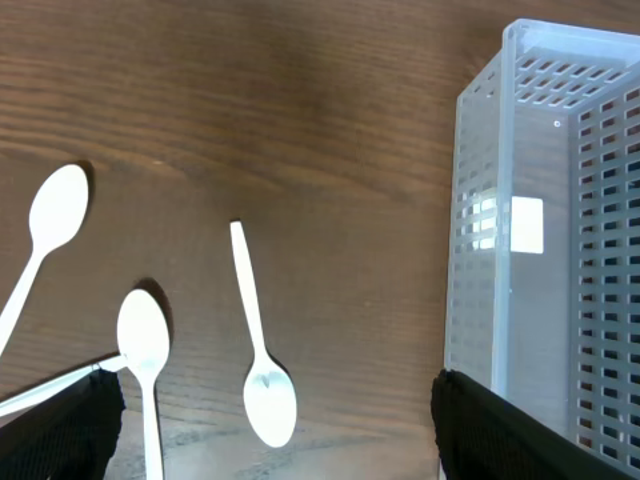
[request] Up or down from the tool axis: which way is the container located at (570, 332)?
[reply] down
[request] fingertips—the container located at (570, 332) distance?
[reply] about 34.8 centimeters
